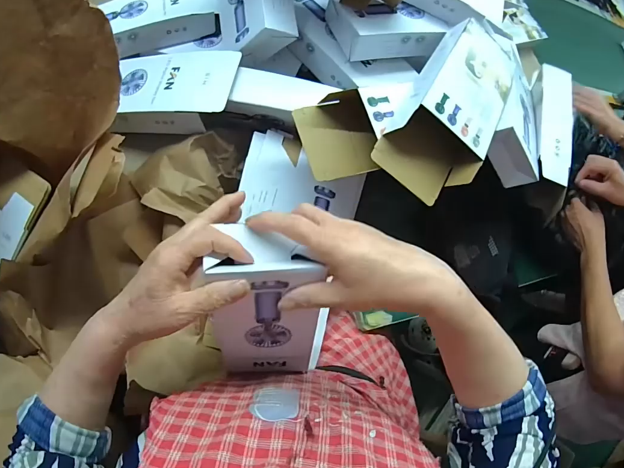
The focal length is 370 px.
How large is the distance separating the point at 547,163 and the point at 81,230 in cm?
62.8

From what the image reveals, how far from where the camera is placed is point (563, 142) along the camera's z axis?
445mm

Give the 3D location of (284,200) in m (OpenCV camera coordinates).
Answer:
(-0.035, -0.043, 0.483)

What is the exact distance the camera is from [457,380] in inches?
11.95

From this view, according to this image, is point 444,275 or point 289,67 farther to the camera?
point 289,67

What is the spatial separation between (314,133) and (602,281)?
1.520 ft

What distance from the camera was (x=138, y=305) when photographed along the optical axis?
0.854ft

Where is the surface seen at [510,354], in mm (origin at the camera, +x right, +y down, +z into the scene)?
(170, 100, 275)

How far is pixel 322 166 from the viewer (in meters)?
0.43

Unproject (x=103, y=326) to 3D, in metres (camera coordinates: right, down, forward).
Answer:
(-0.167, 0.069, 0.256)

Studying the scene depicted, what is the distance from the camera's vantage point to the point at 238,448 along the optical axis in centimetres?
24.7

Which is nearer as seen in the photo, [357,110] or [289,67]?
[357,110]

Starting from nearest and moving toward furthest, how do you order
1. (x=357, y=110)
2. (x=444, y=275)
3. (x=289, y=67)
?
(x=444, y=275)
(x=357, y=110)
(x=289, y=67)

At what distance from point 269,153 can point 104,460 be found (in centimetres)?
42.0

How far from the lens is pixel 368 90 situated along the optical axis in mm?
407

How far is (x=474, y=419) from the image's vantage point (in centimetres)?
29.4

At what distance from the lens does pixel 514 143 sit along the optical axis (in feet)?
1.34

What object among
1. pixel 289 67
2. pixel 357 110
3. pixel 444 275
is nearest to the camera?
pixel 444 275

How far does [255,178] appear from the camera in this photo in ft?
1.54

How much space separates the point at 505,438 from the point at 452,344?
10.1 cm

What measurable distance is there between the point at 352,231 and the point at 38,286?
409 mm

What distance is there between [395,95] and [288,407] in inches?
14.15

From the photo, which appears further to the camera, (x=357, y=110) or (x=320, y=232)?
(x=357, y=110)
